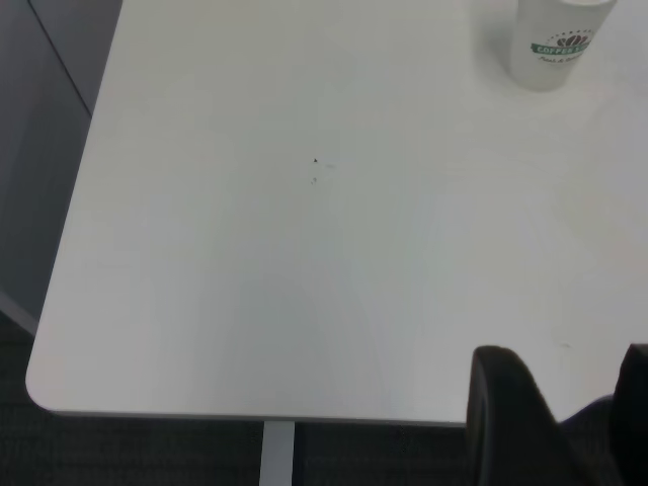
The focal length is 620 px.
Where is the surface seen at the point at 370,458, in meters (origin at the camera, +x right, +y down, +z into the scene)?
(0.077, 0.407, 1.220)

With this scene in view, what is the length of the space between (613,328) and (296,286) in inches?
9.82

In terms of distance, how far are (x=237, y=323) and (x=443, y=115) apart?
274mm

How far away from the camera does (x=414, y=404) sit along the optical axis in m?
0.461

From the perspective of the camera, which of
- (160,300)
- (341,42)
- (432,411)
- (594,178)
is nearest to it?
(432,411)

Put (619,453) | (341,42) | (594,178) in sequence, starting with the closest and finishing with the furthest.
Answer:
(619,453) < (594,178) < (341,42)

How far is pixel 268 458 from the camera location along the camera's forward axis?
3.862 ft

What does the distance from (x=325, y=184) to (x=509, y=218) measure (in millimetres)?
162

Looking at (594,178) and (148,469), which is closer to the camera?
(594,178)

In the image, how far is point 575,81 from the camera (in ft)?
1.961

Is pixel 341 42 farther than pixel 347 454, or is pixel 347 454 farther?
pixel 347 454

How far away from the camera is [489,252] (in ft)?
1.697

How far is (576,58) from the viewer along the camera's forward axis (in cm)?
55.6

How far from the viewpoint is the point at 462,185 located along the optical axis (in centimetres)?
54.8

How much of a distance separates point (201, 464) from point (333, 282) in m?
0.860

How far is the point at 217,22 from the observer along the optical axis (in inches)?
25.45

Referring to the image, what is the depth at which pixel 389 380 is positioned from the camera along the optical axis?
46.9 centimetres

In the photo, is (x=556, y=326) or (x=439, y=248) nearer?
(x=556, y=326)

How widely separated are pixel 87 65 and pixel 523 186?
0.841 m

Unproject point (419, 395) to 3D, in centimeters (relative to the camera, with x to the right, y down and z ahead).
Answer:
(6.6, 10.8, 46.3)

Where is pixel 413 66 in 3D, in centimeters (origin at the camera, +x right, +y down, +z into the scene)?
(8.1, -18.2, 61.3)

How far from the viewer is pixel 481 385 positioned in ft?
0.370

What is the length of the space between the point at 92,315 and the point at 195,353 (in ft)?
0.302
